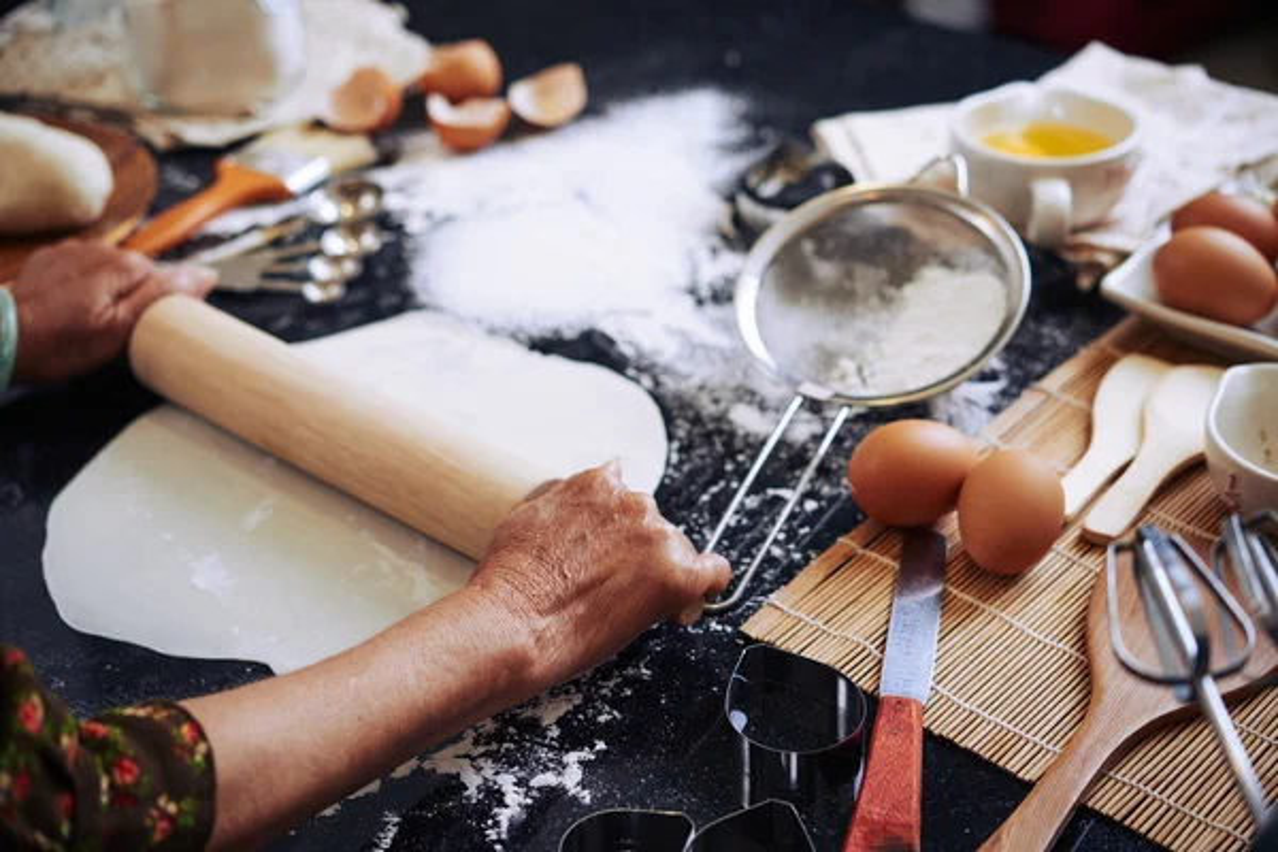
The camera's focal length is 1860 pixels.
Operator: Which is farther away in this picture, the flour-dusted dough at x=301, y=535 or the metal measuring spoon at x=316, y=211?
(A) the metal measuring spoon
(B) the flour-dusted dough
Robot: A
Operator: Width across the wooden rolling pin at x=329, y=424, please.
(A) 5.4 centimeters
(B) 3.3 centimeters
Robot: A
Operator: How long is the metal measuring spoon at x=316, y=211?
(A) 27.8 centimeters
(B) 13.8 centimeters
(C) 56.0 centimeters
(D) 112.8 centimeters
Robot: B
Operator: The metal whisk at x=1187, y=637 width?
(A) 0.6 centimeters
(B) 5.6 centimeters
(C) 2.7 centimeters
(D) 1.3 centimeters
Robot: B
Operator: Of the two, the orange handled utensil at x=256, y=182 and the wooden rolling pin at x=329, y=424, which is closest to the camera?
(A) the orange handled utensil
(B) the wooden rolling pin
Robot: B
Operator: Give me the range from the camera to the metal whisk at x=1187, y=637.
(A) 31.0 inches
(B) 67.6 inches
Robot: A
